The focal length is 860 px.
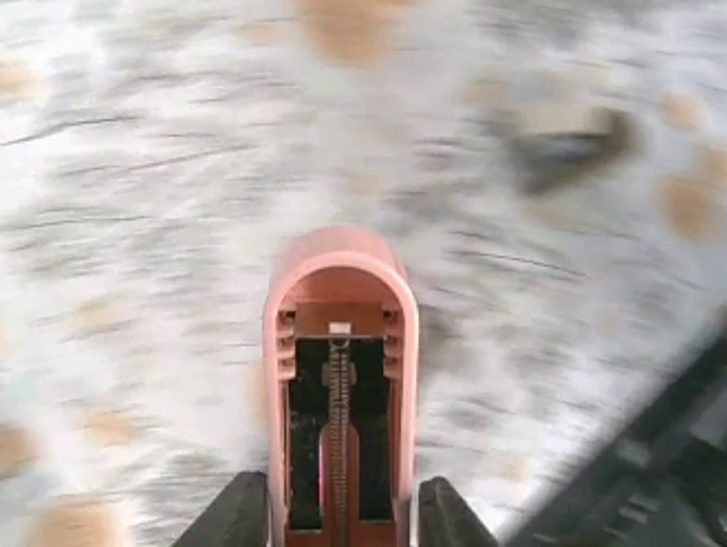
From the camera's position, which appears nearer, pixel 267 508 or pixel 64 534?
pixel 267 508

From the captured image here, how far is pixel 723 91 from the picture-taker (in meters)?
0.526

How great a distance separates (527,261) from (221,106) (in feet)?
0.535

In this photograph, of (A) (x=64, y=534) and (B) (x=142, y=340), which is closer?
(A) (x=64, y=534)

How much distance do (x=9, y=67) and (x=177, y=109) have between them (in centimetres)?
6.4

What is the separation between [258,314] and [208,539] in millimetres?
246

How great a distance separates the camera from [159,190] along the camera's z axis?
345 mm

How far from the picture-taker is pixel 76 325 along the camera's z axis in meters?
0.316

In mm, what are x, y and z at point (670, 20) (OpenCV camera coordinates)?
(178, -144, 516)

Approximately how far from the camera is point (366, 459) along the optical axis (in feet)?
0.419

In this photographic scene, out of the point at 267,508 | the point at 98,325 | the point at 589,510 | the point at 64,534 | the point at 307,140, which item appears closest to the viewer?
the point at 267,508

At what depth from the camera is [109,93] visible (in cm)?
34.5

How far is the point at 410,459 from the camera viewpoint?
0.418 feet

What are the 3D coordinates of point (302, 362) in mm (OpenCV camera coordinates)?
(-9, 13, 124)

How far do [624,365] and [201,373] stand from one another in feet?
0.736

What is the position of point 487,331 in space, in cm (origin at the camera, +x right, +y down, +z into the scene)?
(5.8, 2.8, 40.4)

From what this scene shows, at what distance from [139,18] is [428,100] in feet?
0.446

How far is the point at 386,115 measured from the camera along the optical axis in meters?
0.405

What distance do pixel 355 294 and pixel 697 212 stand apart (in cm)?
41.6

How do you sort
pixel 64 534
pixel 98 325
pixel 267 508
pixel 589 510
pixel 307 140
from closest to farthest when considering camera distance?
1. pixel 267 508
2. pixel 64 534
3. pixel 98 325
4. pixel 307 140
5. pixel 589 510

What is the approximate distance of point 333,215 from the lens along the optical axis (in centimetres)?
37.9

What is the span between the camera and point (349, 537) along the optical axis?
0.413 ft

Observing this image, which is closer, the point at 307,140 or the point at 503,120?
the point at 307,140
